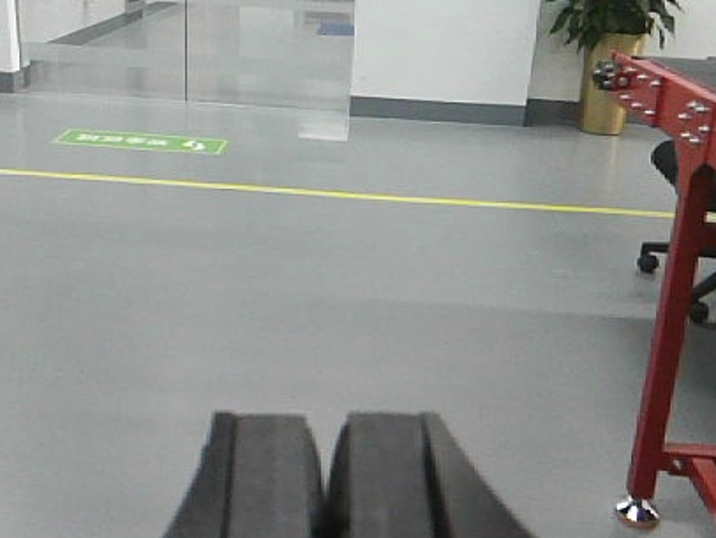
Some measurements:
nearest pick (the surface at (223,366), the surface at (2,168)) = surface at (223,366)
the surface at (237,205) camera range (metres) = 3.17
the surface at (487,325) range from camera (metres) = 2.36
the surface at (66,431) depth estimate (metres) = 1.77
